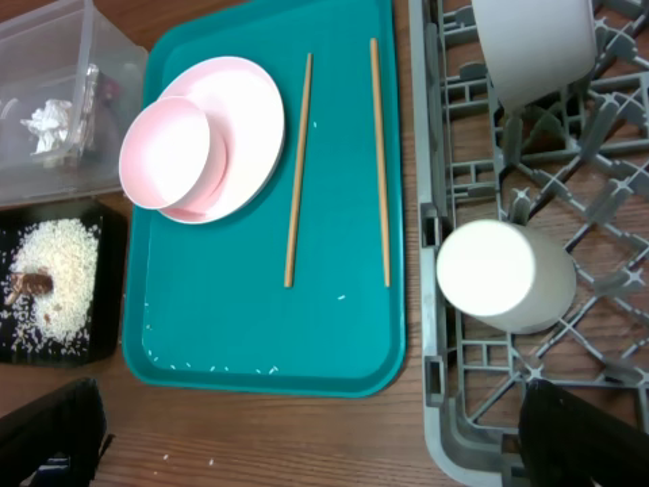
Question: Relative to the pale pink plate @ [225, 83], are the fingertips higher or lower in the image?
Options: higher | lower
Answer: lower

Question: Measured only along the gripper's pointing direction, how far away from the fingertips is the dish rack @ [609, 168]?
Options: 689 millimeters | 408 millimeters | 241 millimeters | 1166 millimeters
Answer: 241 millimeters

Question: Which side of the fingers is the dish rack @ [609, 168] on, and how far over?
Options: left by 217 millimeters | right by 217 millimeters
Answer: right by 217 millimeters

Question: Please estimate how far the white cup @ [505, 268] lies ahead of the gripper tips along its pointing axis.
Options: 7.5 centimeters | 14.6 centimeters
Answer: 14.6 centimeters

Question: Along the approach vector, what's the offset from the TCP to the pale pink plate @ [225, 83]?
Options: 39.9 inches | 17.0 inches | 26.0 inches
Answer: 17.0 inches

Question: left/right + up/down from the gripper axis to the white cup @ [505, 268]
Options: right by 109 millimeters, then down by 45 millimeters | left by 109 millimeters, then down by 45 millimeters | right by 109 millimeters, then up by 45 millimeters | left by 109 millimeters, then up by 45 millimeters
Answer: right by 109 millimeters, then down by 45 millimeters

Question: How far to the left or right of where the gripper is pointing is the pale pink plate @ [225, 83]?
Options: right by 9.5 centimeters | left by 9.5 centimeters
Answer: left by 9.5 centimeters

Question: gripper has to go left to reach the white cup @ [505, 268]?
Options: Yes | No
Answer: No

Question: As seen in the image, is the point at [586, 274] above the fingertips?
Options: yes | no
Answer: yes

